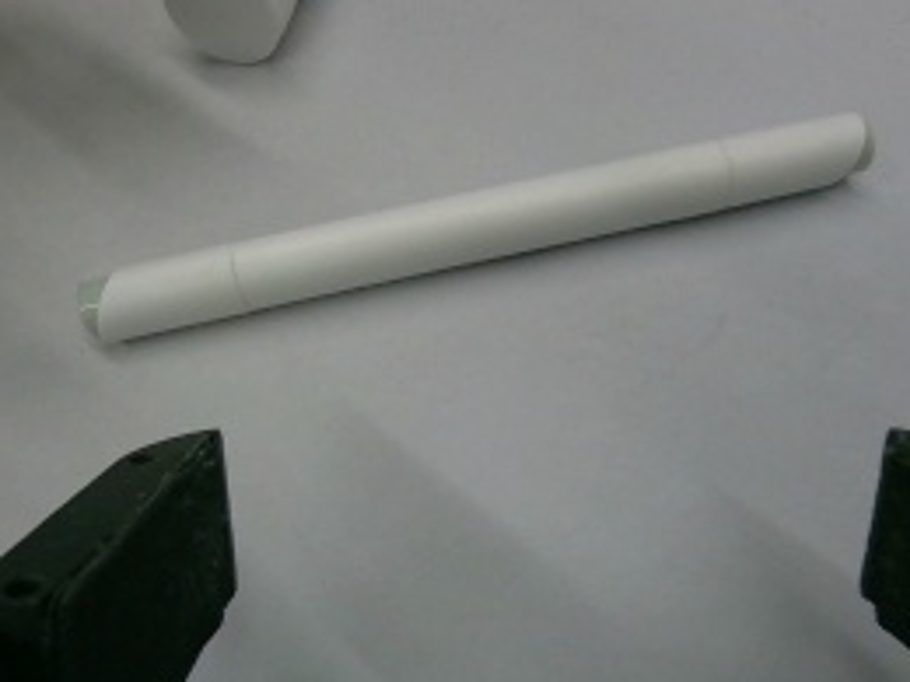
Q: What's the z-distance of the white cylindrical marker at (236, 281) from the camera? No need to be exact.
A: About 14 centimeters.
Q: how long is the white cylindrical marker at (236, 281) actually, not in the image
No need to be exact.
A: I'd guess 15 centimeters.
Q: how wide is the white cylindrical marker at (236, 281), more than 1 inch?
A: no
